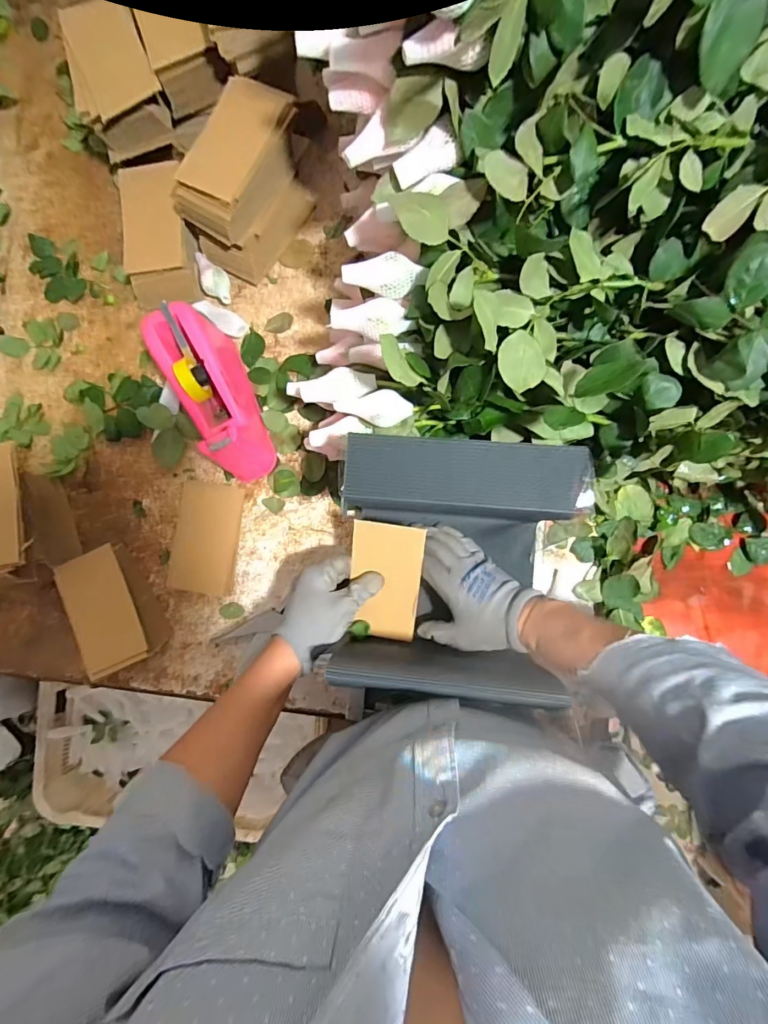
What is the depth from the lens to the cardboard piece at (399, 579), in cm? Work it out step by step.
Opposite edges: (389, 524), (378, 637)
Physical size across the view ≈ 12.9 cm
Size in the image = sqrt((389 - 378)^2 + (637 - 524)^2) = 114 px
Focal length ≈ 440 px
Distance = focal length * physical size / size in the image = 440 * 12.9 / 114 = 49.8 cm
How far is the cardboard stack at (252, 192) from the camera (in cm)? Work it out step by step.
Opposite edges: (294, 97), (203, 253)
Physical size across the view ≈ 22.8 cm
Size in the image = sqrt((294 - 203)^2 + (253 - 97)^2) = 181 px
Distance = focal length * physical size / size in the image = 440 * 22.8 / 181 = 55.4 cm
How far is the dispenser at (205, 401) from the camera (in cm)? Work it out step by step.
Opposite edges: (168, 302), (260, 480)
Physical size across the view ≈ 24.7 cm
Size in the image = sqrt((260 - 168)^2 + (480 - 302)^2) = 200 px
Distance = focal length * physical size / size in the image = 440 * 24.7 / 200 = 54.3 cm
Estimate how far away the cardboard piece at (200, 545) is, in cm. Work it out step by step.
Opposite edges: (213, 482), (198, 594)
Physical size across the view ≈ 15.1 cm
Size in the image = sqrt((213 - 198)^2 + (594 - 482)^2) = 113 px
Distance = focal length * physical size / size in the image = 440 * 15.1 / 113 = 58.8 cm
